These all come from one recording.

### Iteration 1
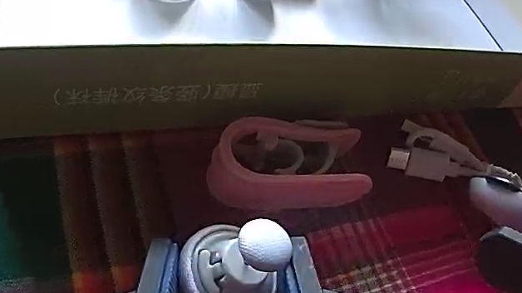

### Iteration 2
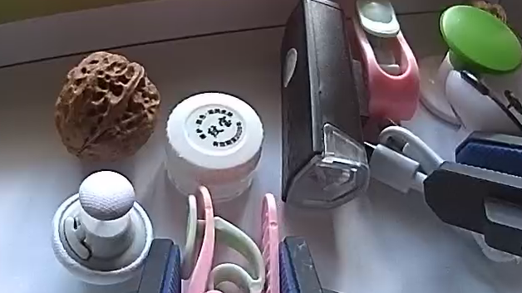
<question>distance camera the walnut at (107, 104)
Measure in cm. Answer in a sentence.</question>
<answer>It's roughly 13.4 centimeters from the lens.</answer>
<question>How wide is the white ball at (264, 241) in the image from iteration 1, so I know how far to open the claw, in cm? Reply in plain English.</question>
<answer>The white ball at (264, 241) in the image from iteration 1: about 1.1 centimeters.</answer>
